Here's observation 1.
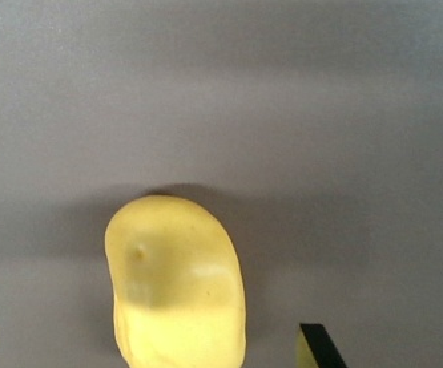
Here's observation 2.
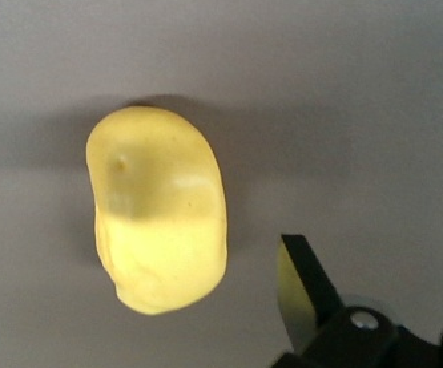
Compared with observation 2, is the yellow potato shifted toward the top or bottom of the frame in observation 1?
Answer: bottom
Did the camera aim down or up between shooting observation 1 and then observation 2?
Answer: down
